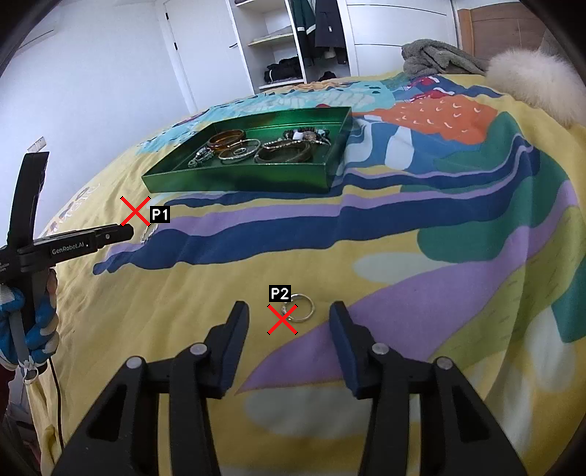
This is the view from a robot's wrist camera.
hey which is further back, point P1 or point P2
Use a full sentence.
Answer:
Out of point P1 and point P2, the one further from the camera is point P1.
